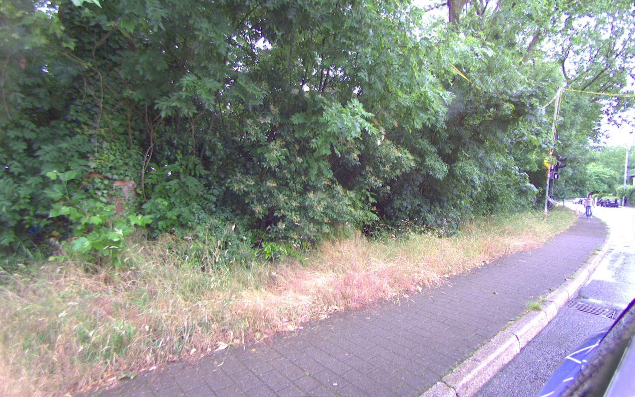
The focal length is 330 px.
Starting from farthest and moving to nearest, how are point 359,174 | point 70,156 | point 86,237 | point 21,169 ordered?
1. point 359,174
2. point 70,156
3. point 21,169
4. point 86,237

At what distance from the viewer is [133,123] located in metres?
4.18

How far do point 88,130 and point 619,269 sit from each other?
975cm

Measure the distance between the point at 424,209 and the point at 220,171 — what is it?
5.43 m

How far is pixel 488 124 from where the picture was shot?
281 inches

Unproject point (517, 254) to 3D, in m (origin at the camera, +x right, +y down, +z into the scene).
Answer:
(4.72, 1.33, 7.59)

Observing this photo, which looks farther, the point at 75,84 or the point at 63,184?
the point at 75,84

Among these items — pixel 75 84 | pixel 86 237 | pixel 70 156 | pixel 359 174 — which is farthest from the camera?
pixel 359 174

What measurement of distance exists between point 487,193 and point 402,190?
5681mm

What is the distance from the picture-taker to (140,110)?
431 centimetres

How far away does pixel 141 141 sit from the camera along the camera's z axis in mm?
4749

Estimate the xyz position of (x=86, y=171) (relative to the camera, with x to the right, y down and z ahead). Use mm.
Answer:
(-2528, -251, 3664)

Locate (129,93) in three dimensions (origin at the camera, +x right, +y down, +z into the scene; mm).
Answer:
(-2081, -1099, 3720)

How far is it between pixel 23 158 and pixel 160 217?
1483 millimetres

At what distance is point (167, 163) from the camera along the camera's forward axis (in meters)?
4.48

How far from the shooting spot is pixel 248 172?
487cm

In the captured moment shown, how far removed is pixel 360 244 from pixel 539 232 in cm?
691

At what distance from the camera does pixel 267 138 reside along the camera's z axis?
5.13 metres

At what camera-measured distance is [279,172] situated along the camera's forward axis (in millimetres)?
4698

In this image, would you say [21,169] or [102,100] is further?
[102,100]

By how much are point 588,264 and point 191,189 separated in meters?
7.75

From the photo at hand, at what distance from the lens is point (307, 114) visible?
459 cm
